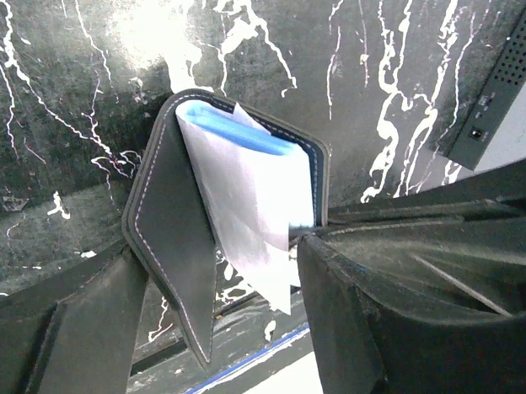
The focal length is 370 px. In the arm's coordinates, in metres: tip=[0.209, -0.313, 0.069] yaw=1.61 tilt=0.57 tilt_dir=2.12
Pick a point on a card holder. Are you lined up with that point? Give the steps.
Card holder: at (169, 236)
Where the gripper would land: (198, 209)
Gap right in the picture: about -0.023 m
Gap up in the picture: about 0.010 m, ignoring height (the point only appears below the landing spot because of the viewpoint)
Picture right, in the arm's axes = (cos(yaw), sin(yaw)) = (cos(1.61), sin(1.61)) = (-0.039, 0.999)
Picture up, in the arm's axes = (-sin(yaw), cos(yaw)) = (-0.999, -0.039)
Move = gap right * picture right + gap up * picture up = -0.023 * (-0.039, 0.999) + 0.010 * (-0.999, -0.039) = (-0.009, -0.023) m
Target = tip + move = (0.209, -0.313) + (-0.009, -0.023) = (0.200, -0.336) m
Length of the move = sqrt((-0.009)^2 + (-0.023)^2) = 0.025 m
Lined up (within 0.02 m)? 0.025 >= 0.02, so no
